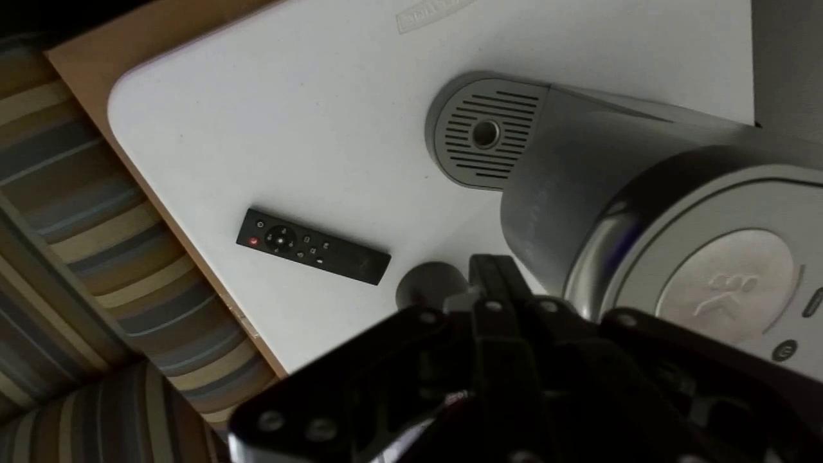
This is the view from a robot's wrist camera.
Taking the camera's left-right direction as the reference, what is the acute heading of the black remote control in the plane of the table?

roughly 26°

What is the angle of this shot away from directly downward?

roughly 28°

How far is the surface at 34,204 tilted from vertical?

roughly 73°

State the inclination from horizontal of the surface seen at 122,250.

roughly 5°

